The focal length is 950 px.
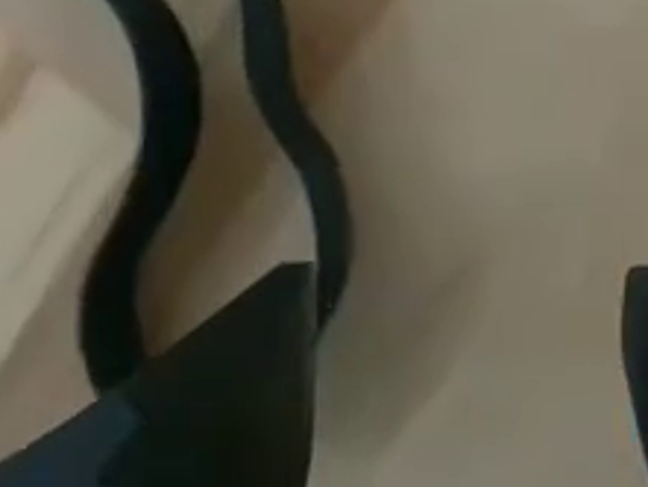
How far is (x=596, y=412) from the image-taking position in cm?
14.6

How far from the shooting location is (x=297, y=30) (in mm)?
155

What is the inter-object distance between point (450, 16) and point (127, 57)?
0.057 m

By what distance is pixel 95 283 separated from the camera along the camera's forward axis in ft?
0.557

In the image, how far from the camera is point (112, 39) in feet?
0.544

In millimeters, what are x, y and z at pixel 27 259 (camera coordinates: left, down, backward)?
(53, 3, -177)

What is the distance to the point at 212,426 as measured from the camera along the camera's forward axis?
7.0cm

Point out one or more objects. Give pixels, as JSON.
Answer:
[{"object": "black band", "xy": [162, 89]}]

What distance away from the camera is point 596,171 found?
0.142 meters

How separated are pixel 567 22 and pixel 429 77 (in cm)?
2.3

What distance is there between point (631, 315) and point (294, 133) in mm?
71

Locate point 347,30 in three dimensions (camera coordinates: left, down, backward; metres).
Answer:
(-0.004, -0.035, -0.152)

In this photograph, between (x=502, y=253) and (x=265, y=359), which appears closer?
(x=265, y=359)

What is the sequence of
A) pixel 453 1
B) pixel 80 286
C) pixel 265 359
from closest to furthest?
1. pixel 265 359
2. pixel 453 1
3. pixel 80 286

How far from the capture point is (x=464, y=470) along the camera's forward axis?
0.154 meters

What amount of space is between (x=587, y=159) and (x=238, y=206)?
5.8cm

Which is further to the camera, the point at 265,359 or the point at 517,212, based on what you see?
the point at 517,212

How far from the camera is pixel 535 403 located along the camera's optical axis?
0.490ft
